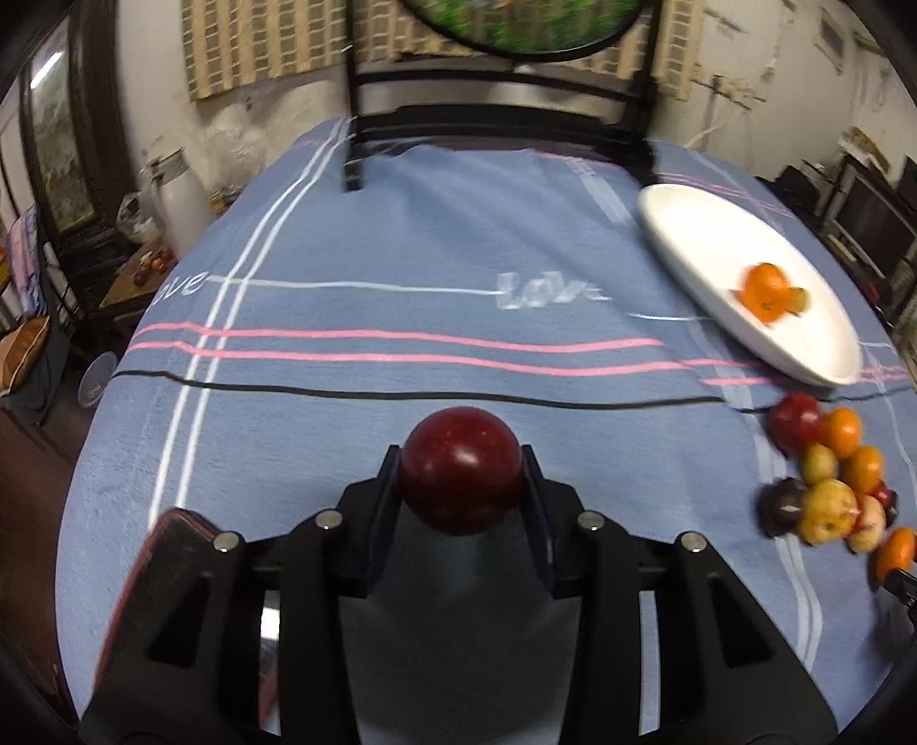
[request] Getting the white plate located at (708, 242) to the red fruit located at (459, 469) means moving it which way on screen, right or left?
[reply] Left
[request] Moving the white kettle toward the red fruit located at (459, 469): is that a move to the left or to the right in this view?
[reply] Right
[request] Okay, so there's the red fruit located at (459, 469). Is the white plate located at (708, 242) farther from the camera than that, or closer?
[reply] Farther
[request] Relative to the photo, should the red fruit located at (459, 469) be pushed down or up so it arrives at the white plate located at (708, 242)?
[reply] Up
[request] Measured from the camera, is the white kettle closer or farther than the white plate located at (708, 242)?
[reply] Farther
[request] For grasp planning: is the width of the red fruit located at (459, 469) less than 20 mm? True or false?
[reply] False
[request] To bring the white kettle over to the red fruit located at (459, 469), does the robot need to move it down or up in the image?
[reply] Down
